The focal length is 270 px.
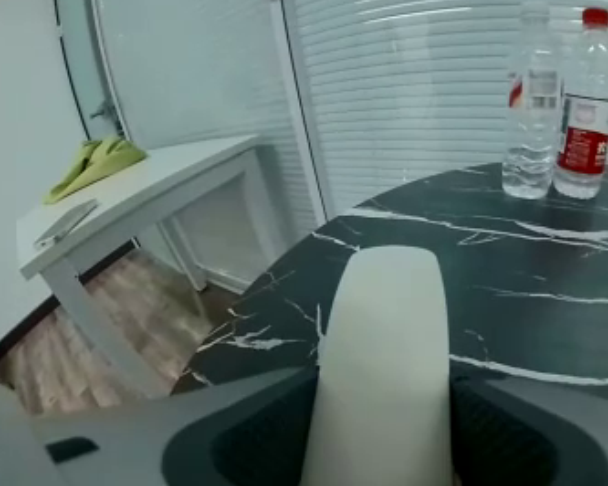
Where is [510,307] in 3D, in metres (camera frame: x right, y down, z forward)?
(0.137, 0.047, 0.150)

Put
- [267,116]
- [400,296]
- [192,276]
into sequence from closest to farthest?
[400,296] → [267,116] → [192,276]

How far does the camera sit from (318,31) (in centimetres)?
51.6

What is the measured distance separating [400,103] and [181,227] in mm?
1265

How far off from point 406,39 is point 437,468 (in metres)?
0.596

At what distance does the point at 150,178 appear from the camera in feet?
1.916

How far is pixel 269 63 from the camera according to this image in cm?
61.7

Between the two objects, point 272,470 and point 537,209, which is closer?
point 272,470

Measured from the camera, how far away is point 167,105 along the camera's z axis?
0.965 m

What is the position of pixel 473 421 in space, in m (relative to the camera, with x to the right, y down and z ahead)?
(0.054, 0.062, 0.072)

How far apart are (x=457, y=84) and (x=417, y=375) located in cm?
51.9

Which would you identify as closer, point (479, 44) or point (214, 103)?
point (479, 44)

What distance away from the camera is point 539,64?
0.177m

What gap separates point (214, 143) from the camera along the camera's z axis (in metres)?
0.761

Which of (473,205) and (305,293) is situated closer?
(305,293)

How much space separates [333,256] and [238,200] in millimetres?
796

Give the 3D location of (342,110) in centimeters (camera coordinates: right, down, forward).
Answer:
(7.7, -30.3, 59.0)

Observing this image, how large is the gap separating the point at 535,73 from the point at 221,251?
4.249 feet

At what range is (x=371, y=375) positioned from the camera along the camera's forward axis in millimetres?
101

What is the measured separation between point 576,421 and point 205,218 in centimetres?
129.2

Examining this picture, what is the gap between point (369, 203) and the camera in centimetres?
33.6

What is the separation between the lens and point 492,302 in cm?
16.0

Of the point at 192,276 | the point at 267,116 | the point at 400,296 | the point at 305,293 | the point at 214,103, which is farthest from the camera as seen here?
the point at 192,276
